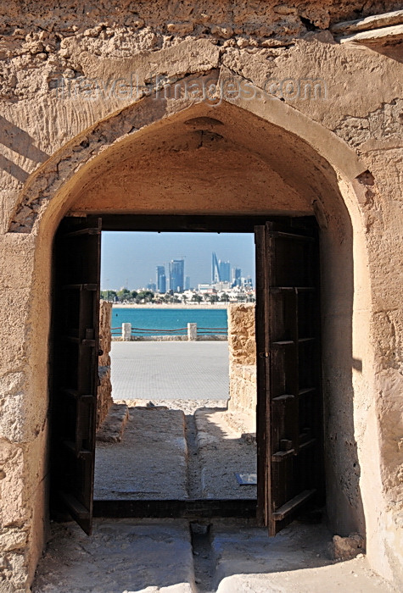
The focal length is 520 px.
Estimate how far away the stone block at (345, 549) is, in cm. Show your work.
Opposite edges: (330, 547), (364, 547)
Physical size ~ 22.7 cm
Apparent size = 364 - 330 = 34 px
Depth = focal length * physical size / apparent size = 520 * 22.7 / 34 = 347.2 cm
